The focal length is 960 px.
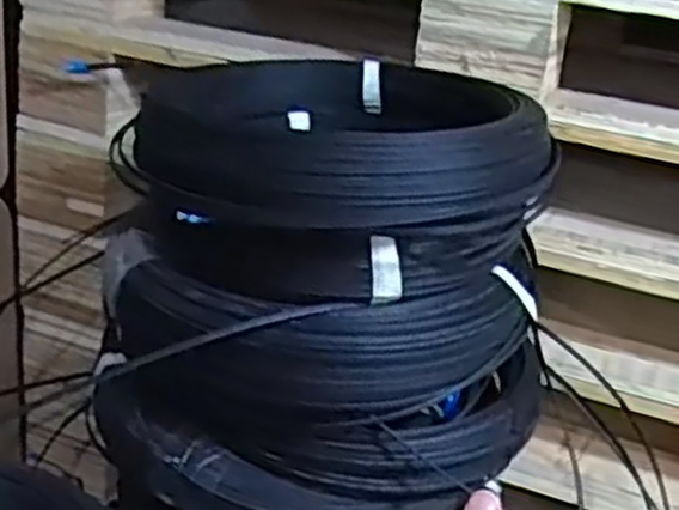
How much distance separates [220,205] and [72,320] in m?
0.614

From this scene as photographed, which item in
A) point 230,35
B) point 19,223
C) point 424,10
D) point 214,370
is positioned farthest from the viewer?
point 19,223

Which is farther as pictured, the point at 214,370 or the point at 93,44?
the point at 93,44

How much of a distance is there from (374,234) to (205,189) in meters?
0.127

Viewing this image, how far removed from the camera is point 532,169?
0.685 meters

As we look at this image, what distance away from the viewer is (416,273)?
0.648 meters

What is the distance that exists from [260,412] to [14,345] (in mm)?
663

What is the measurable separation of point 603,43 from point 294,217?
2.492ft

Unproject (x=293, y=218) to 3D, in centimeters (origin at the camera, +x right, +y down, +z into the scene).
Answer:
(-3.0, -2.4, 62.6)

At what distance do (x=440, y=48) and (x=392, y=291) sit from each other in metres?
0.335

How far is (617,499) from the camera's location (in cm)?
94.0

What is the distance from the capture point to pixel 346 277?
64.3 centimetres

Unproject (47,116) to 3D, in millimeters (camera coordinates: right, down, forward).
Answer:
(-338, -160, 1113)

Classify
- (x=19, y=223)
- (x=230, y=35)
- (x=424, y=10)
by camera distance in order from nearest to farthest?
(x=424, y=10), (x=230, y=35), (x=19, y=223)

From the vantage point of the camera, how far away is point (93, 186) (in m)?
1.132

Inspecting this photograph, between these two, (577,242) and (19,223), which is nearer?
(577,242)

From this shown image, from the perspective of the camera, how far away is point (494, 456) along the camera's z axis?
0.694 m

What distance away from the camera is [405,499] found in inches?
26.13

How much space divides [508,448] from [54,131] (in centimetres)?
68.2

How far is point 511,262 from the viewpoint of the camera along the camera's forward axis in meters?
0.734

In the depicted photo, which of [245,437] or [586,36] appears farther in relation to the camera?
[586,36]

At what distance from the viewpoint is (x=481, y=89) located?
915mm

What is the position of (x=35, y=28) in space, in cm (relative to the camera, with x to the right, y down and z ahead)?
(-35.0, -26.1, 110.7)
